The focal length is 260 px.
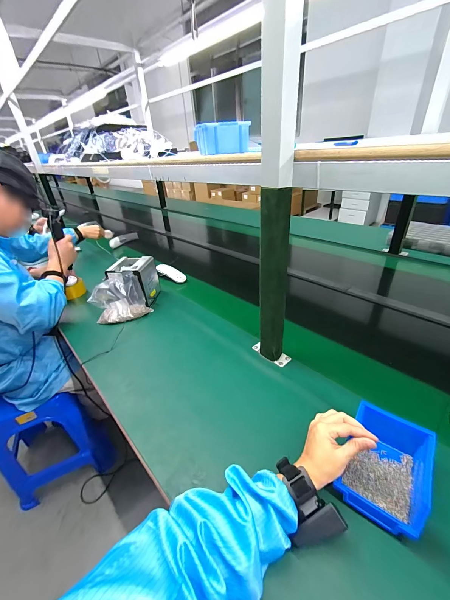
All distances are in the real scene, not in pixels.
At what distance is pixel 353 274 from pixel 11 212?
8.284 ft

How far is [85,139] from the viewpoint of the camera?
4.133 ft

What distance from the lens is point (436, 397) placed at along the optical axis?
0.506 m

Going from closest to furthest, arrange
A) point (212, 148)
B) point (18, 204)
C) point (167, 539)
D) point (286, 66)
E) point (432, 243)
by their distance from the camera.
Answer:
point (167, 539) → point (286, 66) → point (212, 148) → point (18, 204) → point (432, 243)

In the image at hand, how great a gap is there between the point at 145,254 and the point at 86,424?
4.273 ft

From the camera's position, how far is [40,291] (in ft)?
2.465

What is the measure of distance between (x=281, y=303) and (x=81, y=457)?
1.049 m

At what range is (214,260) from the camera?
7.753 feet

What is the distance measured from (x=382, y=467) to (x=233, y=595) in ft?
0.927

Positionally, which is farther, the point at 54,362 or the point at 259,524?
the point at 54,362

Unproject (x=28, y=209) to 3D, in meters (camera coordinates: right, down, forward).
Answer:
(-0.694, -0.320, 0.903)

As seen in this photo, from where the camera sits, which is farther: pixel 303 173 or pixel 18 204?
pixel 18 204

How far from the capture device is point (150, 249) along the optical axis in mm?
2028

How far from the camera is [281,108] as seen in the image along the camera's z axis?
378 millimetres

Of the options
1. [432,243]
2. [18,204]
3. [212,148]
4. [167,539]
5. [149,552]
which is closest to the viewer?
[149,552]

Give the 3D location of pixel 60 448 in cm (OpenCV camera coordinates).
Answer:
(-72.7, 65.9, 113.2)

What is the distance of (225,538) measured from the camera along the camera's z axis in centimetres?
30.5

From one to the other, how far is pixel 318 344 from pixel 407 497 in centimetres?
32.9

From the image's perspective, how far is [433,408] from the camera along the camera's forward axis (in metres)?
0.495

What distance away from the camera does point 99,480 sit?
1.063 meters

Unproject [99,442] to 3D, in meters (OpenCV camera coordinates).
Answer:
(-0.527, 0.599, 1.076)

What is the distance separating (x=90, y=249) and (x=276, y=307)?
4.359 feet
